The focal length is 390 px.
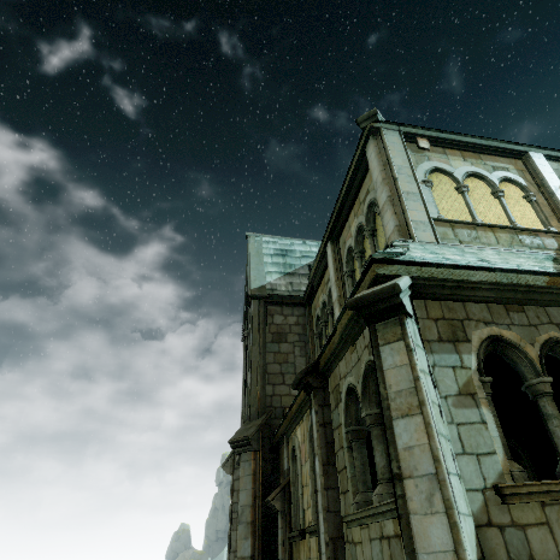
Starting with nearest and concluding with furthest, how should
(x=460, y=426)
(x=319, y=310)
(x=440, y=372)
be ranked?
(x=460, y=426)
(x=440, y=372)
(x=319, y=310)

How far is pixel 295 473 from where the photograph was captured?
10.8 m

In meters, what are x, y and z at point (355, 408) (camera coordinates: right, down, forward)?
(1.34, 2.21, 6.71)

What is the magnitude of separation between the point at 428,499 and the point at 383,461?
1.77m

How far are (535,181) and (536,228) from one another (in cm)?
158

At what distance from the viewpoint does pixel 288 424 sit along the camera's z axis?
11.2m

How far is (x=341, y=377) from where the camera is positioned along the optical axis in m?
7.05

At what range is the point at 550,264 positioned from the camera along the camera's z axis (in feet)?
21.7

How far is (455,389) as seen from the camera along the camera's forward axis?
4658 millimetres

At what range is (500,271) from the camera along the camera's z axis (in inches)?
214

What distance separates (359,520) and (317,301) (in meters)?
9.97

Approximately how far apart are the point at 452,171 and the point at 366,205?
2324mm

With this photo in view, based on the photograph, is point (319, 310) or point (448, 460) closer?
point (448, 460)

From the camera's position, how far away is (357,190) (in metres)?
10.9

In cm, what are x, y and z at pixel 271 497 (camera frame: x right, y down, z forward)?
(-17, 589, 1091)

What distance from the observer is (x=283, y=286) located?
17.6m

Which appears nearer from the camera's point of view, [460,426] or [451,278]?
[460,426]

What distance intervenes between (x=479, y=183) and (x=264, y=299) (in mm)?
9783

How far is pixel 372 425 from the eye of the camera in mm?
5744

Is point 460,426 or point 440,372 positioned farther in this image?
point 440,372

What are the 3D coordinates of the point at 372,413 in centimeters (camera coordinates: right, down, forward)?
(141, 199, 578)

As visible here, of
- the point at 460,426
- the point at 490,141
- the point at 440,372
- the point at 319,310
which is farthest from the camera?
the point at 319,310

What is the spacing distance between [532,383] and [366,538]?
124 inches
